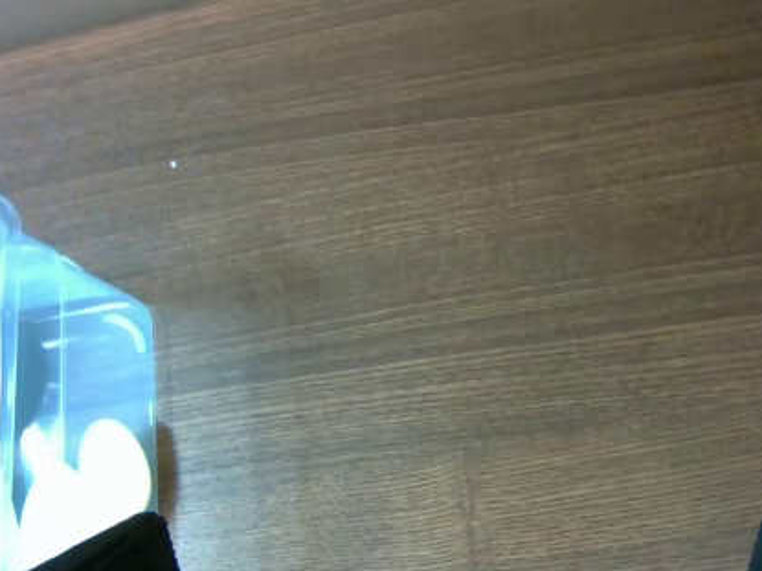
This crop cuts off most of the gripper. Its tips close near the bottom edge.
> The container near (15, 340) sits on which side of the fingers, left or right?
Left.
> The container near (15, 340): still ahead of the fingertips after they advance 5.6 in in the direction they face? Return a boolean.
True
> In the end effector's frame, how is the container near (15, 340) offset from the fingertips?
8.7 in left, 2.2 in down, 7.5 in forward.
